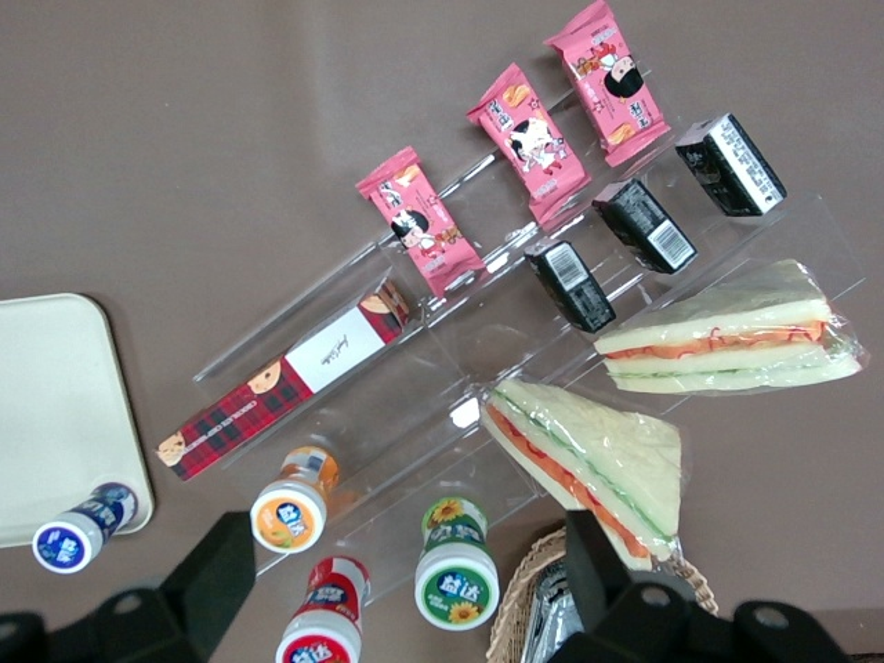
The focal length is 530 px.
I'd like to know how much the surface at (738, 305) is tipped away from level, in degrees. 89°
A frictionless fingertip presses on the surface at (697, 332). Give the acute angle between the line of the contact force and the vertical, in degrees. 40°
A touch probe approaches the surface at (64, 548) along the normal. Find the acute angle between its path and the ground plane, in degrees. 90°
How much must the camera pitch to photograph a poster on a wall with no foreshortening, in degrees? 78°
